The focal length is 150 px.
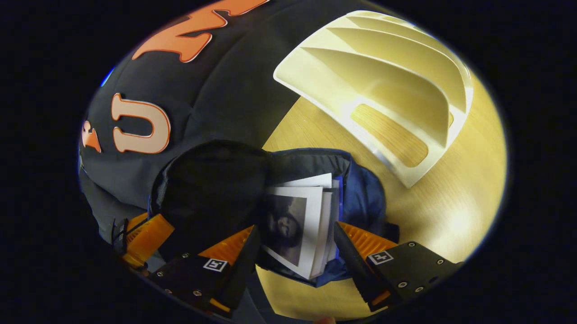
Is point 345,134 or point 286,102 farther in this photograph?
point 286,102

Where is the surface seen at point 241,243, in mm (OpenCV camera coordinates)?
(-40, 75, 101)

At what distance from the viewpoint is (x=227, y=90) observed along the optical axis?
0.33m

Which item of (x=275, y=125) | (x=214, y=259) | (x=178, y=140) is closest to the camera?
(x=214, y=259)

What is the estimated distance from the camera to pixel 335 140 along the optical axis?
0.30 meters

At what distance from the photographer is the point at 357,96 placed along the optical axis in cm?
24.2

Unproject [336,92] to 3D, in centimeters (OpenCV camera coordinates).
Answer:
(8.7, -15.3, 22.6)

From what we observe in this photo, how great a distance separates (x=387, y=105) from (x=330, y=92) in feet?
0.37

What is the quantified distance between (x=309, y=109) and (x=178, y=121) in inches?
15.79

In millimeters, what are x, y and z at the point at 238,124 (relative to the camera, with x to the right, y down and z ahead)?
(-164, -150, 435)

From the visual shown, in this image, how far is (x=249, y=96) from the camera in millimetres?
378

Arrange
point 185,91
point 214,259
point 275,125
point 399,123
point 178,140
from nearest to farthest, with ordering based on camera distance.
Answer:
1. point 214,259
2. point 399,123
3. point 185,91
4. point 178,140
5. point 275,125

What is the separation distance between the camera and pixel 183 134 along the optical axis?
1.152ft

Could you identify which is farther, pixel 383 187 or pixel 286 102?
pixel 286 102

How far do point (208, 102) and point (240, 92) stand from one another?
0.329 feet

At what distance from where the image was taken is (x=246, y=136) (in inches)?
18.67

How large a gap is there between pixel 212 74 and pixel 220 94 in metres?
0.08

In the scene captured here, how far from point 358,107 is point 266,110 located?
0.30m

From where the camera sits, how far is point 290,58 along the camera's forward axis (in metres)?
0.16

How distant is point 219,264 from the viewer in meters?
0.06

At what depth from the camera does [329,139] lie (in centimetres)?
31.3

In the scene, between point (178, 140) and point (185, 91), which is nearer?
point (185, 91)

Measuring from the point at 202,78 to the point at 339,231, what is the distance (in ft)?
1.50
